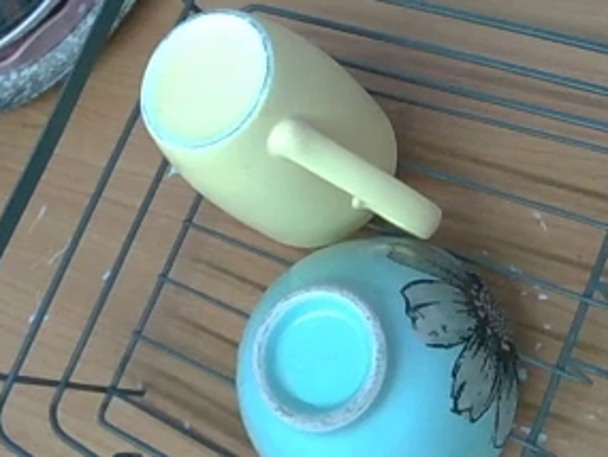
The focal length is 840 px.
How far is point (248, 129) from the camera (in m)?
0.30
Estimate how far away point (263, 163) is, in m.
0.31
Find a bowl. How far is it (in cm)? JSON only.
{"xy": [380, 374], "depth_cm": 29.0}
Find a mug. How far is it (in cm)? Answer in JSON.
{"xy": [265, 124], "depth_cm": 29.8}
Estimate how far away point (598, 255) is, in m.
0.35
